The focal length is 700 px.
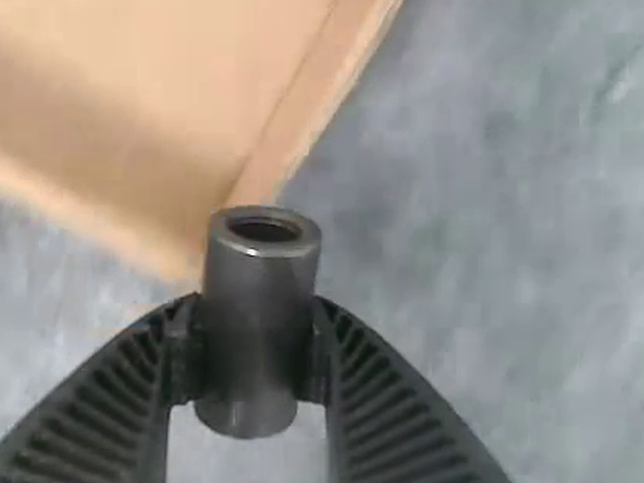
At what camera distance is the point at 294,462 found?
7.49 inches

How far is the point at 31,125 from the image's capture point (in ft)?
0.563

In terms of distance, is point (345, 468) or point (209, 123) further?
point (209, 123)

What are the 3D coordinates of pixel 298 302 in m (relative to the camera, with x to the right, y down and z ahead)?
(-0.004, 0.010, 0.114)

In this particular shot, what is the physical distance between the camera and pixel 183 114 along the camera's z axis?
7.13 inches

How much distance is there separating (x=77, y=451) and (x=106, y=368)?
1.7 centimetres

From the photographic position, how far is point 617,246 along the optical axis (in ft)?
0.693

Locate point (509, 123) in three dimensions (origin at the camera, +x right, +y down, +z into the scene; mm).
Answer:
(54, -34, 202)

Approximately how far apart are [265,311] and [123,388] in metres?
0.025

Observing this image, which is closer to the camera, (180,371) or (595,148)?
(180,371)

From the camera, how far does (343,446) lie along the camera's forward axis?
9.6 cm

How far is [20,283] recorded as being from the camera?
0.174m

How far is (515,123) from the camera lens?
20.2 centimetres

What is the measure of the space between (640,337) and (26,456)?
18.2 centimetres

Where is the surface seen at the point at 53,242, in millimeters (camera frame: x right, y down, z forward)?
(-69, 0, 176)

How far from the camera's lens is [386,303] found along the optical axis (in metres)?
0.196

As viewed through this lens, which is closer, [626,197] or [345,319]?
[345,319]

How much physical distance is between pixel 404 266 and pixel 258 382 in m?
0.088

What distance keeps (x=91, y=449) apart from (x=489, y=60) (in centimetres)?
15.6

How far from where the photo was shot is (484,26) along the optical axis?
200 millimetres

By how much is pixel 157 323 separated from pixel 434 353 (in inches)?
4.02
